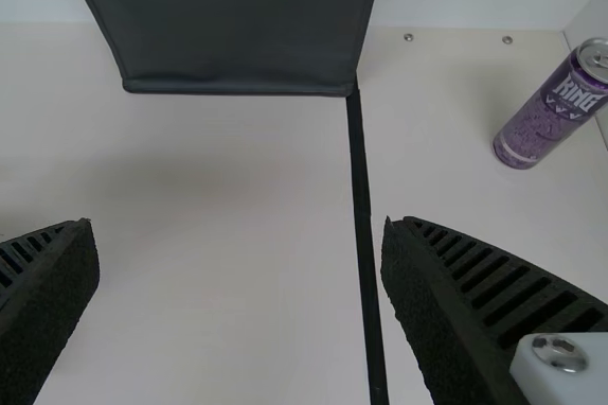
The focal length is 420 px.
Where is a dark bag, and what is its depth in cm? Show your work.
Location: (195, 20)
Edges: (97, 22), (367, 22)
Size in the image = 367 − 97 = 270 px
True size ≈ 29.0 cm
Distance = focal length × true size / size in the image = 420 × 29.0 / 270 = 45.1 cm
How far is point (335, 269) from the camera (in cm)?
44.6
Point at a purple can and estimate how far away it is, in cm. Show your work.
Location: (573, 92)
Edges: (541, 87), (579, 125)
Size in the image = √((579 − 541)² + (125 − 87)²) = 54 px
True size ≈ 5.3 cm
Distance = focal length × true size / size in the image = 420 × 5.3 / 54 = 41.2 cm
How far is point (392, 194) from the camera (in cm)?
48.4
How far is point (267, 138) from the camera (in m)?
0.514
